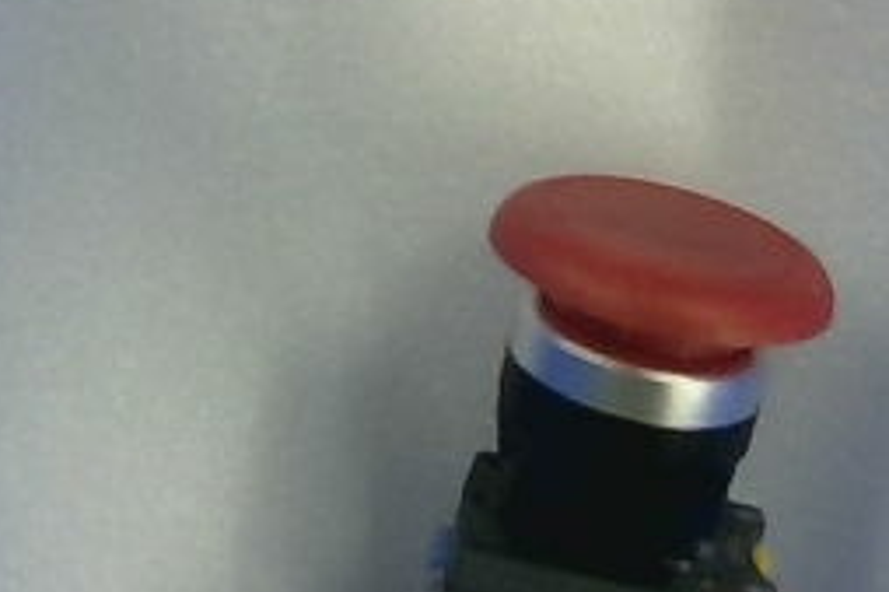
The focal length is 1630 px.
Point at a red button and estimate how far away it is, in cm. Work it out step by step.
Location: (659, 274)
Endpoints: (493, 234), (829, 318)
Apparent size = √((829 - 493)² + (318 - 234)²) = 346 px
Physical size ≈ 3.8 cm
Distance = focal length × physical size / apparent size = 1630 × 3.8 / 346 = 17.9 cm
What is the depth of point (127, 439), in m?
0.21
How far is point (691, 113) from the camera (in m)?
0.20
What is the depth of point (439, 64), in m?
0.20
